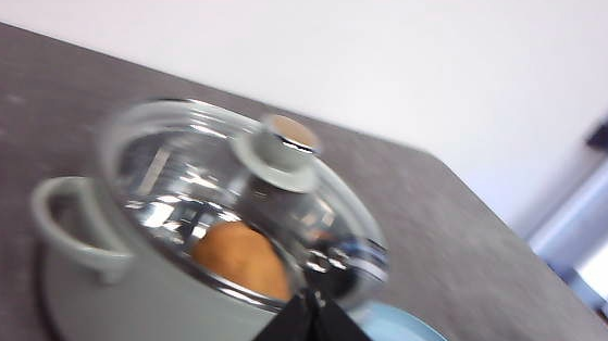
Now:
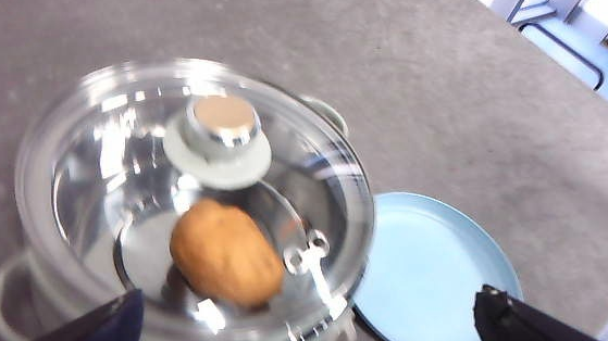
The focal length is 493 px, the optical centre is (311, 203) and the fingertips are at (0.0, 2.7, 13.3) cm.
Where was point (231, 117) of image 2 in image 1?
[299, 137]
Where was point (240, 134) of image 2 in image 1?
[303, 146]
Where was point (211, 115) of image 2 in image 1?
[284, 130]
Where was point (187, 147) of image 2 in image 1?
[254, 151]
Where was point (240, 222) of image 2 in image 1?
[264, 245]
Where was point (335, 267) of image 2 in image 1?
[342, 300]
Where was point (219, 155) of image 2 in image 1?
[278, 159]
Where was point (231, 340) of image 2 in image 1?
[244, 299]
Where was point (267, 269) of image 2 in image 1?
[276, 289]
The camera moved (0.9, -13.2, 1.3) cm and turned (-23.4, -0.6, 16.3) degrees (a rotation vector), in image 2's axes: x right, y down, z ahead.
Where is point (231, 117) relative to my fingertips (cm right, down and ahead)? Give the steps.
Same point in image 1: (299, 137)
Lens distortion: small
With the camera's turn undone = (299, 137) rotated by (23.4, 0.6, -16.3) degrees = (250, -84)
Parallax in y = -84 - 117 = -201 px
Pixels from centre = -84 - 203 = -287 px
Depth = (focal length * move down - pixels from centre * move ahead) / parallax = (493 * (-13.2) - (-287) * 1.3) / (-201) = (-6507.6 - (-373.1)) / (-201) = -6134.5 / (-201) = 30.5 cm
Right of the camera = (x - centre x) * depth / focal length = (231 - 311) * 30.5 / 493 = -4.9 cm
Down from the camera = (y - centre y) * depth / focal length = (117 - 203) * 30.5 / 493 = -5.3 cm
From the fingertips = (right, down, depth) - fingertips = (-4.9, -5.3, 30.5) - (0.0, 2.7, 13.3) = (-4.9, -8.0, 17.2) cm
Would the fingertips close on that exact spot? no
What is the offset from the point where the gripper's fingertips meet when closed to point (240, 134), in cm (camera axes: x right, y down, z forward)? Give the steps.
Same point in image 1: (303, 146)
Lens distortion: small
With the camera's turn undone = (303, 146) rotated by (23.4, 0.6, -16.3) degrees = (258, -74)
Parallax in y = -74 - 134 = -208 px
Pixels from centre = -74 - 203 = -277 px
Depth = (focal length * move down - pixels from centre * move ahead) / parallax = (493 * (-13.2) - (-277) * 1.3) / (-208) = (-6507.6 - (-360.1)) / (-208) = -6147.5 / (-208) = 29.6 cm
Right of the camera = (x - centre x) * depth / focal length = (240 - 311) * 29.6 / 493 = -4.3 cm
Down from the camera = (y - centre y) * depth / focal length = (134 - 203) * 29.6 / 493 = -4.1 cm
From the fingertips = (right, down, depth) - fingertips = (-4.3, -4.1, 29.6) - (0.0, 2.7, 13.3) = (-4.3, -6.8, 16.3) cm
Would the fingertips close on that exact spot? no
